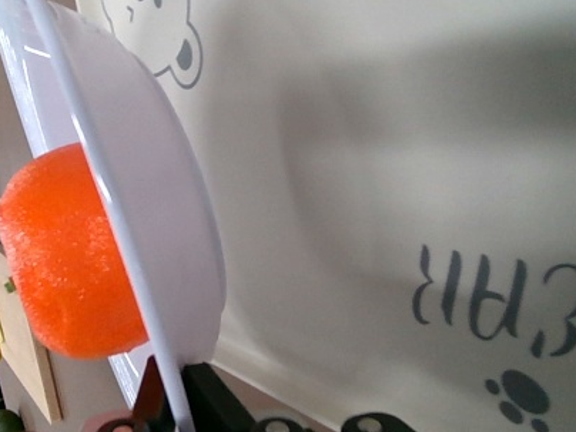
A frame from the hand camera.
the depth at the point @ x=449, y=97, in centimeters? 17.5 centimetres
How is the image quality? The image is a bit soft and grainy, with broad shadows across the pale background.
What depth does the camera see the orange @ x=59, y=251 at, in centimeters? 15.5 centimetres
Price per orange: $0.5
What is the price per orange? $0.5
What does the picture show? A tilted close-up of a round orange object at a pale bowl held near dark gripper parts, with a cream surface printed with grey cartoon designs behind it.
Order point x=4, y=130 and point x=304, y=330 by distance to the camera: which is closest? Point x=304, y=330
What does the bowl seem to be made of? Smooth, shiny plastic, it seems
